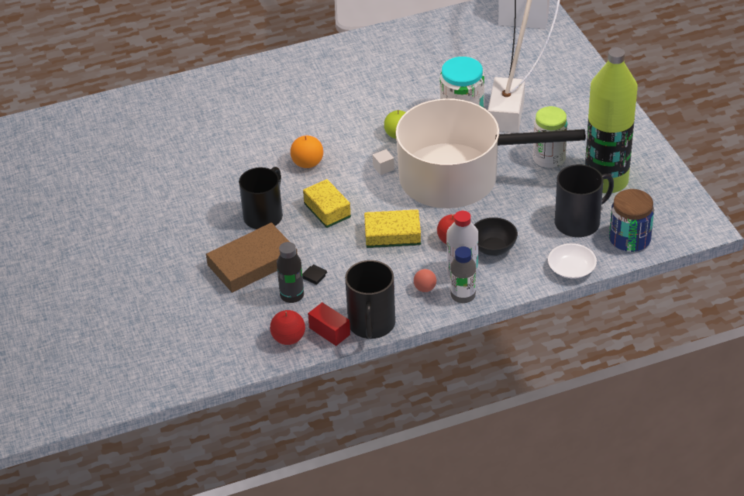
Question: What's the as-the-crow-flies distance from the plug located at (314, 274) to the sponge located at (392, 229), in m? Just the number.
Answer: 0.18

Question: the camera and the spot at (238, 160) more than 2 metres apart?
Answer: yes

Question: Checking: how far is the jar located at (549, 150) from my camera right now, in m? Just the number.
Answer: 3.29

